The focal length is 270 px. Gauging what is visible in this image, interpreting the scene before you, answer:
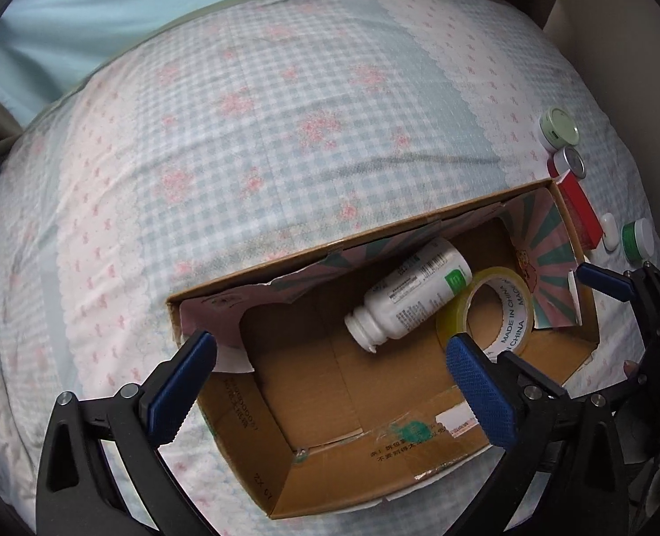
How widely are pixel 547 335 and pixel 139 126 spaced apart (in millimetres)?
558

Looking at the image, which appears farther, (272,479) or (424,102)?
(424,102)

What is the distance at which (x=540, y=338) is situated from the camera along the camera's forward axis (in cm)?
21.7

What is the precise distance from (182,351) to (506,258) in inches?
11.83

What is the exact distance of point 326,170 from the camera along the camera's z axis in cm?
26.2

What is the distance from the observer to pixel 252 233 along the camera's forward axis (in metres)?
0.254

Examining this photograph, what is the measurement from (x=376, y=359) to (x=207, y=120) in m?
0.323

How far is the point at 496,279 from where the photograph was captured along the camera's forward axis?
0.225m

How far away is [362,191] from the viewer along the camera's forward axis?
0.261 metres

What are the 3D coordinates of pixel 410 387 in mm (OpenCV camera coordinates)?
(78, 116, 239)

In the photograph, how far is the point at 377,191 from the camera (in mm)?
261

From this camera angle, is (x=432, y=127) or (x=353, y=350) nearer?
(x=353, y=350)

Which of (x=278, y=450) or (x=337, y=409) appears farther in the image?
(x=337, y=409)

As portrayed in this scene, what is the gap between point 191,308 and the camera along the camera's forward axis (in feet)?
0.529

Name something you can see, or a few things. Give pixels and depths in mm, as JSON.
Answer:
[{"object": "open brown cardboard box", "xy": [345, 486], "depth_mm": 152}]

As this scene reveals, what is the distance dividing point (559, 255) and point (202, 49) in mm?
528

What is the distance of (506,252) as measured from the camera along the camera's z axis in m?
0.254

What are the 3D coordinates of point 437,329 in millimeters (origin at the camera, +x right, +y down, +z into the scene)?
(102, 59, 243)
